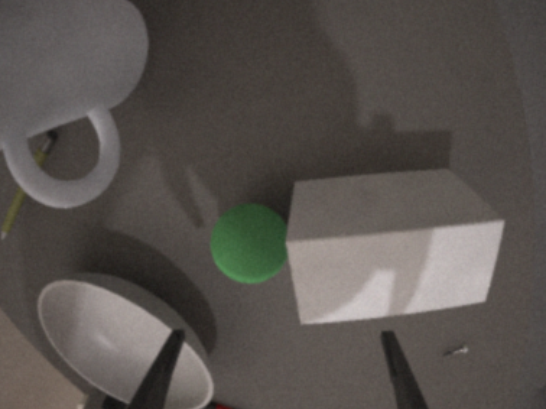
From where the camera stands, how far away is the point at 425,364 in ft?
0.690

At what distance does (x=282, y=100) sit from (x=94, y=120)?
0.298 ft

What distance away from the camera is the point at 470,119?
132 mm

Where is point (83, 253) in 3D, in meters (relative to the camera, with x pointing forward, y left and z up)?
(0.200, 0.143, -0.033)

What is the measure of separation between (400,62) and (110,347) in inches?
11.86

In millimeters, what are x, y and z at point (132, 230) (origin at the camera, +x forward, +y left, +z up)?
(185, 91, -15)

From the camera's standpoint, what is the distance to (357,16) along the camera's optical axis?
121 millimetres

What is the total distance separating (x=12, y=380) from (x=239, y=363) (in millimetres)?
435

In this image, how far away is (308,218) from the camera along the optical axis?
0.118 m

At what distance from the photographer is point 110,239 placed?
0.624 feet

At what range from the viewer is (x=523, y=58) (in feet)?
1.890

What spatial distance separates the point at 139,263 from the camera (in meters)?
0.196

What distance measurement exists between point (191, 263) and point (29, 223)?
0.147 meters

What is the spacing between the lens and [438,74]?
0.414 feet
